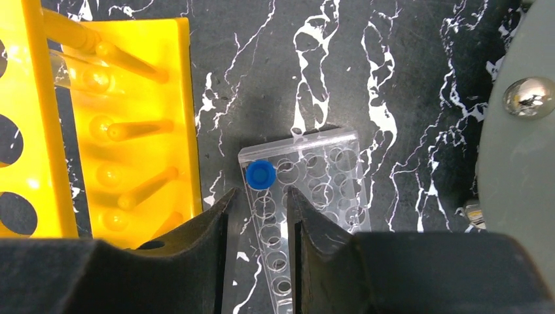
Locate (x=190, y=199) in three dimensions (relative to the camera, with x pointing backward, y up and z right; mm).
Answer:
(-198, -28, -61)

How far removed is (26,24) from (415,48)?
0.708 feet

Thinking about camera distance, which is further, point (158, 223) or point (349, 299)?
point (158, 223)

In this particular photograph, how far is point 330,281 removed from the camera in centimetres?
5.2

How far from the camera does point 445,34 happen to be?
20.0 cm

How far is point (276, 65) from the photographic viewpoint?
0.198 meters

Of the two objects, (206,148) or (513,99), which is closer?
(513,99)

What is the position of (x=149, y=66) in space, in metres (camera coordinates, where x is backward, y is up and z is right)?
(-0.154, 0.051, -0.070)

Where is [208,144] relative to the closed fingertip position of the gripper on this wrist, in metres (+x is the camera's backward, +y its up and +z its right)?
(-0.055, 0.029, -0.042)

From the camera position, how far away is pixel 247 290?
226 mm

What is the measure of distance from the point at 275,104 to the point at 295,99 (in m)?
0.014

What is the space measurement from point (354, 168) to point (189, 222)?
14.6cm

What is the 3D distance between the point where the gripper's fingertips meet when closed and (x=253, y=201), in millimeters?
64

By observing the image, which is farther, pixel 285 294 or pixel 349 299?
pixel 285 294

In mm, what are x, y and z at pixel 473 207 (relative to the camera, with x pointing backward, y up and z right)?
(-210, -36, 146)

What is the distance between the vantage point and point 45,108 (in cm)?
11.0

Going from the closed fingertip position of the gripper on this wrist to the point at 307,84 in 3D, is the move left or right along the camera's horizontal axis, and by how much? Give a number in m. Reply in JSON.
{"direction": "right", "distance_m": 0.029}

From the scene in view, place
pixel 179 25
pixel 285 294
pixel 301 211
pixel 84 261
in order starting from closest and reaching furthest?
pixel 84 261 → pixel 301 211 → pixel 179 25 → pixel 285 294

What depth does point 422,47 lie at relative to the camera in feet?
0.659

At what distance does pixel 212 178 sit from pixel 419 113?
0.160 m

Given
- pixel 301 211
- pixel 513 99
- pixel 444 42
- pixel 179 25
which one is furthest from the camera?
pixel 444 42

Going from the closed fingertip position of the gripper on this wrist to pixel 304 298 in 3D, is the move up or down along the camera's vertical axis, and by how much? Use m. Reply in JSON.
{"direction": "down", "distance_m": 0.028}

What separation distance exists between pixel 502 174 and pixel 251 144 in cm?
16.0

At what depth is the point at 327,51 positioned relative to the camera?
0.198 meters

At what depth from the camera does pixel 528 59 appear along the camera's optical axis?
0.163m

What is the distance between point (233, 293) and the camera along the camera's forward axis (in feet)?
0.740

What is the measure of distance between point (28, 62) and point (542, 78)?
0.236m
